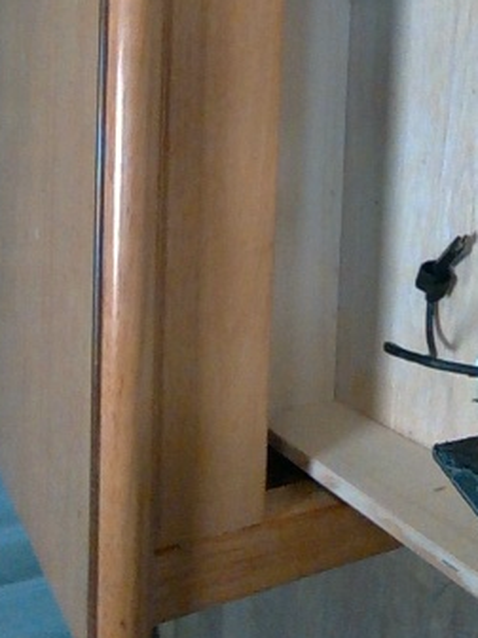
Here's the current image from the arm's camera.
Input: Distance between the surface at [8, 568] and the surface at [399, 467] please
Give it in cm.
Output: 111.5 centimetres.
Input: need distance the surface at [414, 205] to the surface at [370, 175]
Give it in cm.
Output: 4.6 centimetres.
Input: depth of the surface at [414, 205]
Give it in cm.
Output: 44.0 centimetres.
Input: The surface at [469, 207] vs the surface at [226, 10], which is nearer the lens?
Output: The surface at [226, 10].
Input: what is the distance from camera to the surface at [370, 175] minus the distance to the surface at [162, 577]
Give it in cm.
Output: 9.5 centimetres.
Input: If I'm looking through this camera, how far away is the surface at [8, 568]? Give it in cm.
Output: 137.2 centimetres.
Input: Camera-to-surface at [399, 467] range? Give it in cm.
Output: 42.0 centimetres.
